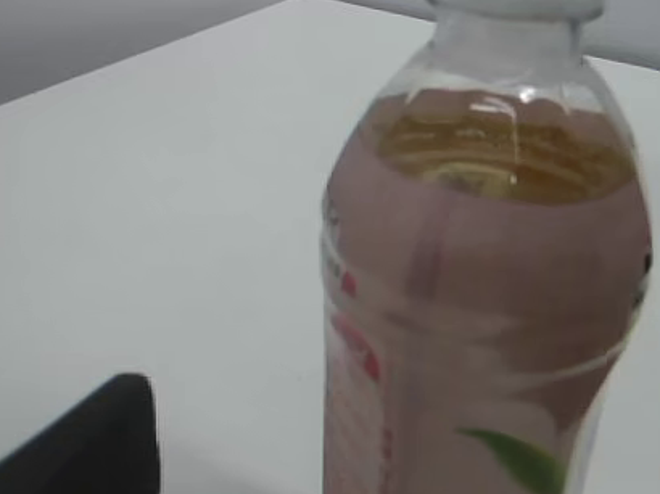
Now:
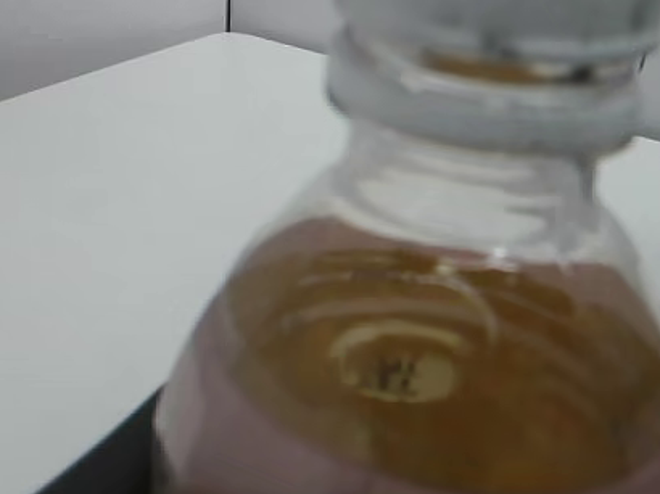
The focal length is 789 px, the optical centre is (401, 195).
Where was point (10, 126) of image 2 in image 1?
[128, 83]
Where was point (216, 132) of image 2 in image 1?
[302, 84]
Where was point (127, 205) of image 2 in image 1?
[233, 145]
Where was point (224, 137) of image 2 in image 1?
[309, 88]
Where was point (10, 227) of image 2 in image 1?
[141, 163]
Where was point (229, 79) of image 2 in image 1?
[309, 38]
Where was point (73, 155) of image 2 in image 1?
[183, 105]
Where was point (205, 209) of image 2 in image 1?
[298, 148]
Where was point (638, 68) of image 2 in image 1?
out of view
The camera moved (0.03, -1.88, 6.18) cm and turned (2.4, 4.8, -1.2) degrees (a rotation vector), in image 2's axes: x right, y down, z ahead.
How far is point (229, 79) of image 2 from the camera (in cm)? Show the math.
Same point in image 1: (309, 38)
Lens distortion: small
Without the rotation = (309, 38) rotated by (-2.4, -4.8, 1.2) degrees = (245, 68)
Parallax in x = 245 - 229 = 16 px
Pixels from centre = 245 - 401 = -156 px
Depth = (focal length * move right - pixels from centre * move ahead) / parallax = (789 * 0.03 - (-156) * 6.18) / 16 = (23.67 - (-964.08)) / 16 = 987.75 / 16 = 61.7 cm
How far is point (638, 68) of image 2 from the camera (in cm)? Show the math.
Same point in image 1: out of view, so can't triangulate
Depth by eye ≈ 62.4 cm
